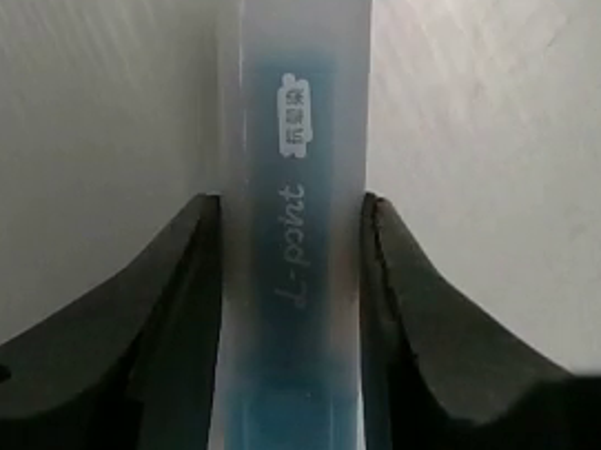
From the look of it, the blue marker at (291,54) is 13.5 centimeters from the camera.
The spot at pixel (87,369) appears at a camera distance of 7.9 centimeters.
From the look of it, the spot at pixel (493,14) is 20.4 centimeters from the camera.
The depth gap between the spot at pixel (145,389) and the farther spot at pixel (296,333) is 6.6 centimeters.
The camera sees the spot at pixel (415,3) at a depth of 20.3 centimeters.
